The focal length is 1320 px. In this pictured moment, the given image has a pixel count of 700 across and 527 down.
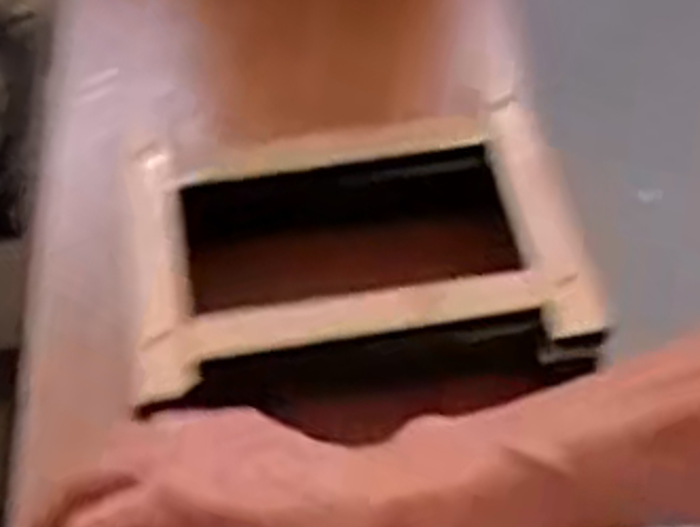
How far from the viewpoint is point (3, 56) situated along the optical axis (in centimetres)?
156.5

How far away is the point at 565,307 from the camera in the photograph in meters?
0.680

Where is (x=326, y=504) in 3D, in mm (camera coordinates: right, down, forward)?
(-8, 84, 461)

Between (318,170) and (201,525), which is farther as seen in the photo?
(318,170)

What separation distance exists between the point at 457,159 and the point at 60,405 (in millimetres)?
261

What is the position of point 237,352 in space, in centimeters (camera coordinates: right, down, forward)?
(-5.7, 4.5, 67.4)

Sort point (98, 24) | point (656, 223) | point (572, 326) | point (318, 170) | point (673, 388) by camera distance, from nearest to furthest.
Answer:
point (673, 388)
point (572, 326)
point (318, 170)
point (98, 24)
point (656, 223)

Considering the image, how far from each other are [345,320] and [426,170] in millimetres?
121

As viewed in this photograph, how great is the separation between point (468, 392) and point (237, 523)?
0.255 meters

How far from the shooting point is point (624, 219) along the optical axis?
2105mm

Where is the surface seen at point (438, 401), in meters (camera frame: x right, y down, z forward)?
(0.046, 0.072, 0.690)

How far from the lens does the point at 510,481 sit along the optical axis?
0.453 m

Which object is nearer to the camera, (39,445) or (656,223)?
(39,445)

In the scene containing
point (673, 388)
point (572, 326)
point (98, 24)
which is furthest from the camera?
point (98, 24)

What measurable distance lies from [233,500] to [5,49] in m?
1.216

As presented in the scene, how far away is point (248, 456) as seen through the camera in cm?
47.6

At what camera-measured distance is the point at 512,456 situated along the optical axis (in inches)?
17.97

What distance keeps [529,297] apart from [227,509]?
0.902 feet

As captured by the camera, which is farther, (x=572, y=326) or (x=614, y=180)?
(x=614, y=180)

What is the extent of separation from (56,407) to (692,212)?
1.484 m

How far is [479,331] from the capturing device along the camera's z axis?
678 mm

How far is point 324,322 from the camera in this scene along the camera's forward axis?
67.6 cm

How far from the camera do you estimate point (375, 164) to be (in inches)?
29.59
